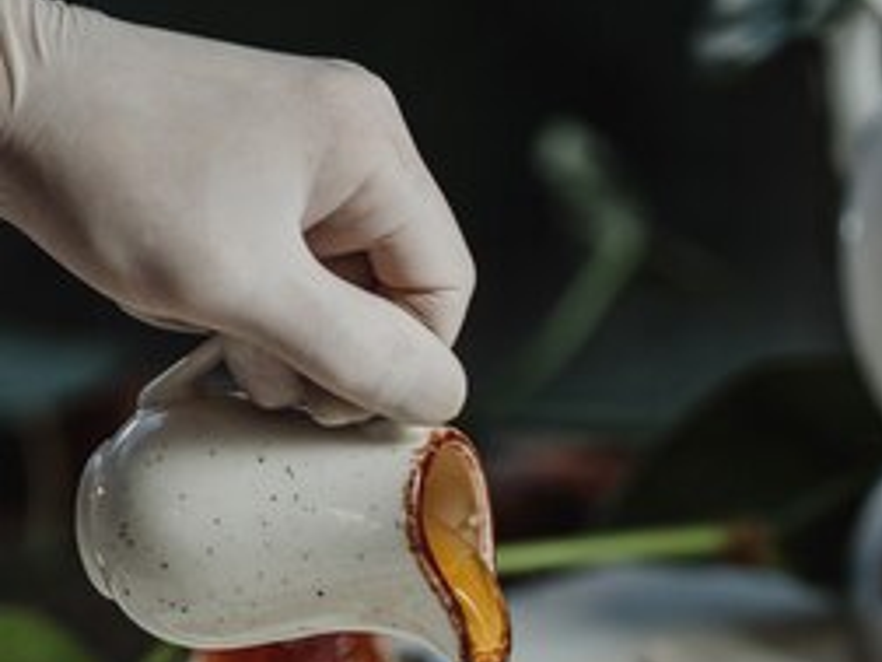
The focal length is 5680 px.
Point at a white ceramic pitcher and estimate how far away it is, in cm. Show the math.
Position in the image: (278, 520)
Edges: (82, 492), (491, 548)
Apparent size = √((491 − 82)² + (548 − 492)²) = 413 px
Physical size ≈ 9.9 cm
Distance = focal length × physical size / apparent size = 5680 × 9.9 / 413 = 136.2 cm
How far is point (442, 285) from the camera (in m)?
1.384
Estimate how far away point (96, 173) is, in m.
1.329
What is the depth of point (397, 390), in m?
1.343
